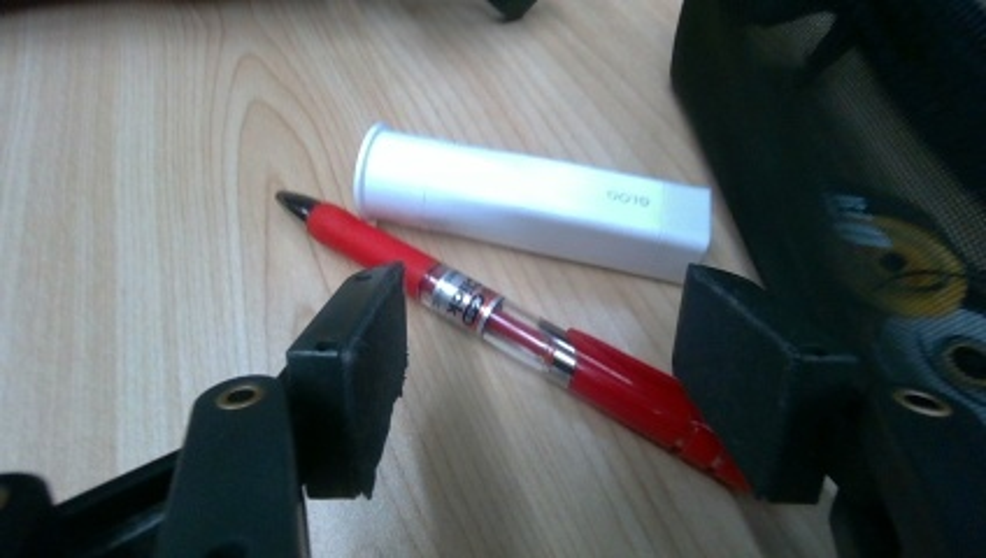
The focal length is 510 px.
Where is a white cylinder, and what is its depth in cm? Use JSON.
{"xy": [610, 219], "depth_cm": 12.4}
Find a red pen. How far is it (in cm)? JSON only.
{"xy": [624, 387], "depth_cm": 11.2}
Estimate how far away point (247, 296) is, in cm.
13.5
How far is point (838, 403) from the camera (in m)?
0.07
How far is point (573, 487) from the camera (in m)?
0.11
